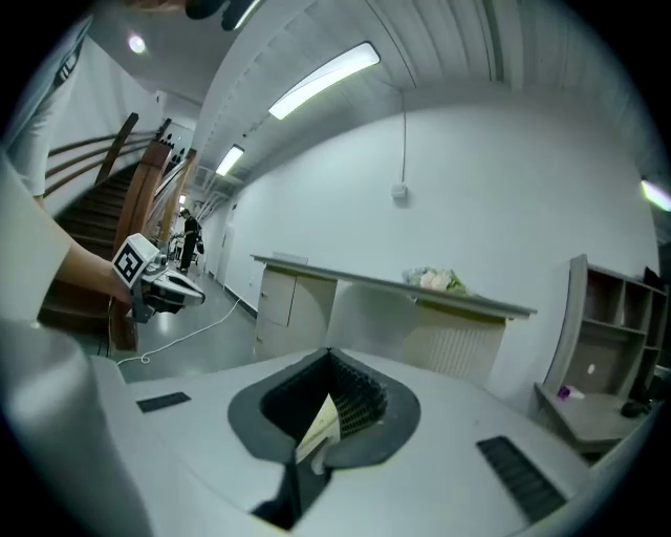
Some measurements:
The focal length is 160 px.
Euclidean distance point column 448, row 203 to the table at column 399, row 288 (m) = 0.72
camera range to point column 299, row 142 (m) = 1.81
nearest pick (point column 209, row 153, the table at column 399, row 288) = table at column 399, row 288
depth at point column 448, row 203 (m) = 0.72
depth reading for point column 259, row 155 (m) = 2.33
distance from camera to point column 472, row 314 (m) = 0.27
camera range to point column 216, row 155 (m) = 2.26
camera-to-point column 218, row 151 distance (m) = 2.14
